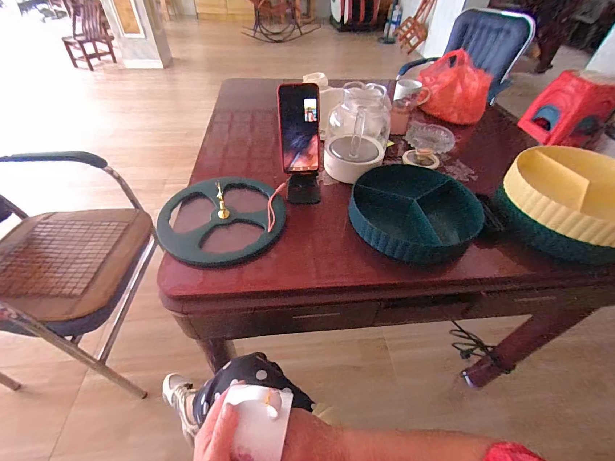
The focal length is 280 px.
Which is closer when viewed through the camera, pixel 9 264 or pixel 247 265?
pixel 247 265

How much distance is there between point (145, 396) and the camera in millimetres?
1000

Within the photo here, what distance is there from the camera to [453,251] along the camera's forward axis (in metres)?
0.491

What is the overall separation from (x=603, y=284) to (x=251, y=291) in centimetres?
65.1

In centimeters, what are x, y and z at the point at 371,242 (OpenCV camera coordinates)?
(11.7, 2.1, 51.1)

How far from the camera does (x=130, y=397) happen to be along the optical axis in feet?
3.160

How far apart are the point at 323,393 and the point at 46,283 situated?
3.357ft

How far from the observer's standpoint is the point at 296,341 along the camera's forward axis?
1.220m

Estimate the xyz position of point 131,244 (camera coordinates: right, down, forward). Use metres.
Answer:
(-0.561, 0.046, 0.894)

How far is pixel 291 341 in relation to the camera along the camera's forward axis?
1.220m

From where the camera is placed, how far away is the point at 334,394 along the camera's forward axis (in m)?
1.154

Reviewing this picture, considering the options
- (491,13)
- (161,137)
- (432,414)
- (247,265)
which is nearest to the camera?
(247,265)

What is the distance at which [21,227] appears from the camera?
36.32 inches

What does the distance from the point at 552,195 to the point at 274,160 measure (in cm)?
57.1

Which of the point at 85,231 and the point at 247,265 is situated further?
the point at 85,231

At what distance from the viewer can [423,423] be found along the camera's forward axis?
3.401 ft

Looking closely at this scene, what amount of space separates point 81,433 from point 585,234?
4.698 feet

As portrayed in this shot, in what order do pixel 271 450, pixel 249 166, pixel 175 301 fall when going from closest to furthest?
1. pixel 271 450
2. pixel 175 301
3. pixel 249 166

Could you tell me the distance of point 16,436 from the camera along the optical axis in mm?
928

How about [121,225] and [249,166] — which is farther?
[121,225]

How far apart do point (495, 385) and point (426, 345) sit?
0.250 m

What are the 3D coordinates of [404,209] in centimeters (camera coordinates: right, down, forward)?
(17.9, -3.9, 52.1)

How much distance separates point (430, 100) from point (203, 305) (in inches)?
35.64
